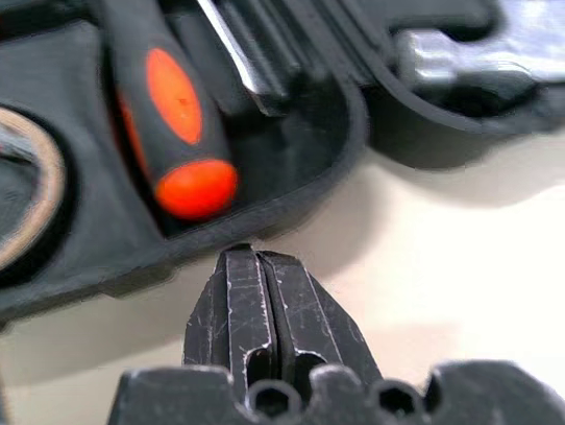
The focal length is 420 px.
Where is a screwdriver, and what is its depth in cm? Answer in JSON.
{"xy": [167, 109], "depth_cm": 11.4}
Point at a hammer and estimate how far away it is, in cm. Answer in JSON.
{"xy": [521, 56], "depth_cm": 12.5}
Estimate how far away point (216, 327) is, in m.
0.069
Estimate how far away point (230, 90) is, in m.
0.131
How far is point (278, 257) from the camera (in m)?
0.094
